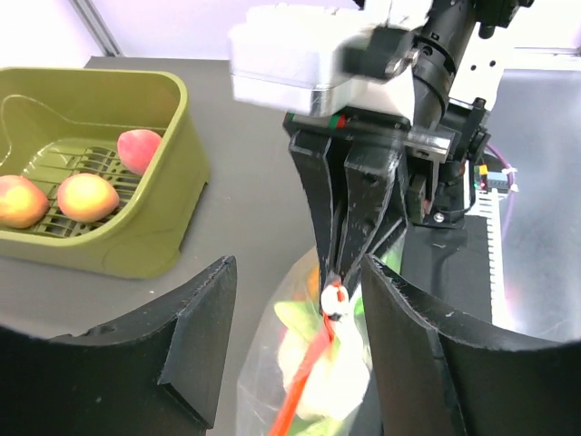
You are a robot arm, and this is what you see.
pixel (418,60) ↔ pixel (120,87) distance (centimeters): 48.8
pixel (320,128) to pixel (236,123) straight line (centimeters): 52.0
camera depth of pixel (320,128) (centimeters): 16.8
